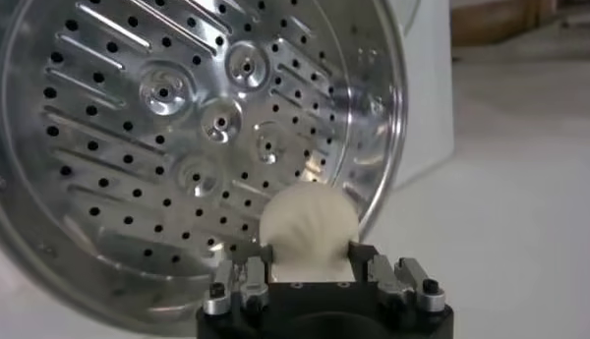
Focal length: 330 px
The point at column 387, row 252 or the point at column 87, row 254: which one is farther away from the camera? Use a full sentence.
Answer:
Of the pair the point at column 387, row 252 and the point at column 87, row 254, the one farther out is the point at column 387, row 252.
The point at column 267, row 108 or the point at column 121, row 207: which one is farther away from the camera? Use a full sentence.
Answer:
Of the pair the point at column 267, row 108 and the point at column 121, row 207, the one farther out is the point at column 267, row 108.
The point at column 426, row 177 or the point at column 300, row 87: which one is farther away from the camera? Use a full sentence.
Answer:
Of the pair the point at column 426, row 177 and the point at column 300, row 87, the one farther out is the point at column 426, row 177.
how far is it the point at column 300, row 87 to the point at column 426, row 177
Use a full sentence.
Answer:
The distance from the point at column 300, row 87 to the point at column 426, row 177 is 0.466 m.
Depth to the point at column 114, row 102, please. Use a full sentence.
Answer:
Along the camera's viewing axis, the point at column 114, row 102 is 0.229 m out.
So how far is the point at column 114, row 102 from the point at column 121, row 207? Use a full sentence.
Answer:
The 3D distance between the point at column 114, row 102 and the point at column 121, row 207 comes to 0.078 m.
